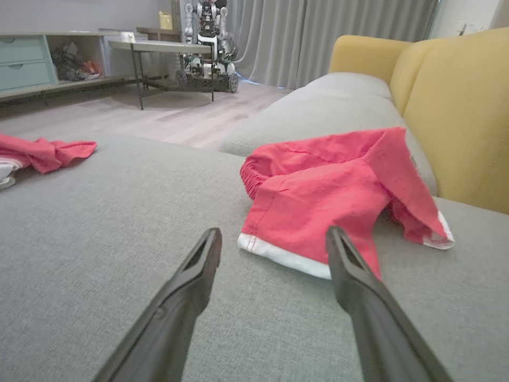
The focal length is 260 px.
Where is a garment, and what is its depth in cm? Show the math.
Pixel: (324, 182)
Edges: (245, 222), (429, 194)
Apparent size = √((429 − 245)² + (222 − 194)²) = 186 px
True size ≈ 19.3 cm
Depth = focal length × true size ÷ apparent size = 260 × 19.3 ÷ 186 = 27.0 cm
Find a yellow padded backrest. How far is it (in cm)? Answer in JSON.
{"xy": [505, 113], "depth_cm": 45.3}
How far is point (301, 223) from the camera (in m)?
0.246
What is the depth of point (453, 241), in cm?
29.6
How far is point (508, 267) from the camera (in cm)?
28.0
